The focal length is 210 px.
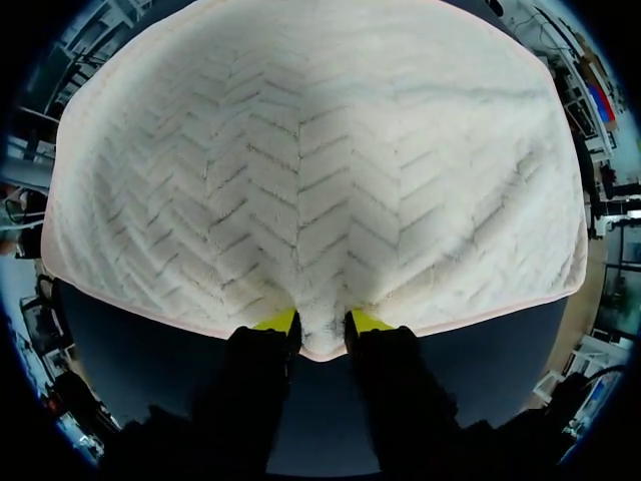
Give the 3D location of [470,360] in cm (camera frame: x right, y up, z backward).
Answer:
(10.1, -8.5, -10.3)

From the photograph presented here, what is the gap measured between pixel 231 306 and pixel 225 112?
113mm

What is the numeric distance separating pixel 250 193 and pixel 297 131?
1.60 inches

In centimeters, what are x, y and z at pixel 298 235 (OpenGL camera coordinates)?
(-1.3, 0.1, -10.5)

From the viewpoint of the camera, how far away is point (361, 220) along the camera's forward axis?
10.4 cm

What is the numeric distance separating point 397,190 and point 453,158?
0.044 metres

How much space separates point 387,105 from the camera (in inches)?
3.88

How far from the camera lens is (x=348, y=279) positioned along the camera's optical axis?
107mm

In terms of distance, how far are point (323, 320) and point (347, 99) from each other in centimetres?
12.2

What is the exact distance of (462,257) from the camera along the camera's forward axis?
0.106 m

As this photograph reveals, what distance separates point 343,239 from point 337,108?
0.071 metres

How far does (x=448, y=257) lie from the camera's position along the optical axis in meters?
0.107

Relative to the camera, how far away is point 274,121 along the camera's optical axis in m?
0.099

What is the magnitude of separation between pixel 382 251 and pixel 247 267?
0.071 meters

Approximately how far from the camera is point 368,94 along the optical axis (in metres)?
0.098

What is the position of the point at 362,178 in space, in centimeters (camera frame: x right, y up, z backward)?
(1.8, 3.0, -10.2)

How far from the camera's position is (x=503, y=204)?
0.099 meters

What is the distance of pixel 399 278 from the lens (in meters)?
0.107
